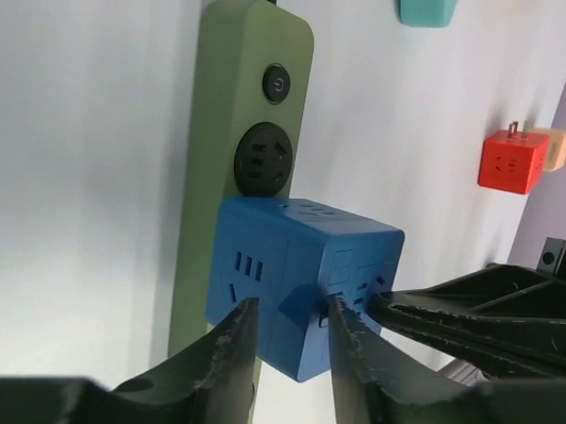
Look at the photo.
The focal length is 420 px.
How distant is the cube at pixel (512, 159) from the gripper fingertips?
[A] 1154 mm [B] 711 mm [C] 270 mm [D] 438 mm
[D] 438 mm
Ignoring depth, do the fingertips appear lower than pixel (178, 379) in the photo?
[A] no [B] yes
[A] no
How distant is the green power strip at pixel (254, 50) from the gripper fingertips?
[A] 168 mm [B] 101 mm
[B] 101 mm
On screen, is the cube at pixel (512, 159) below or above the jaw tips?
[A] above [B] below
[A] above
